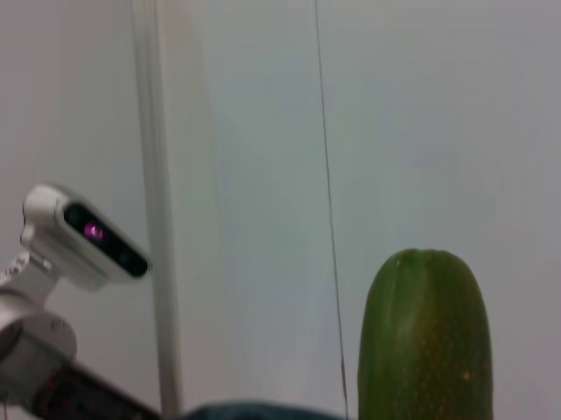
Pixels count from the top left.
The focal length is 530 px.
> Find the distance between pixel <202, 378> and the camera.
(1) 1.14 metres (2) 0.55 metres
(1)
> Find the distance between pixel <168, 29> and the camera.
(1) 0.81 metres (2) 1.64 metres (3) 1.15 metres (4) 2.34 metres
(3)
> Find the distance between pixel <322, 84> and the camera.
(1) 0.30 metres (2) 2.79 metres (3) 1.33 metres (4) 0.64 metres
(4)
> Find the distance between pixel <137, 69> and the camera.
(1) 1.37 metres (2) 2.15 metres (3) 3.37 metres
(1)
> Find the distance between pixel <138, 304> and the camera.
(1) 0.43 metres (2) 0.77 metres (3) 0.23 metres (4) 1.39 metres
(4)
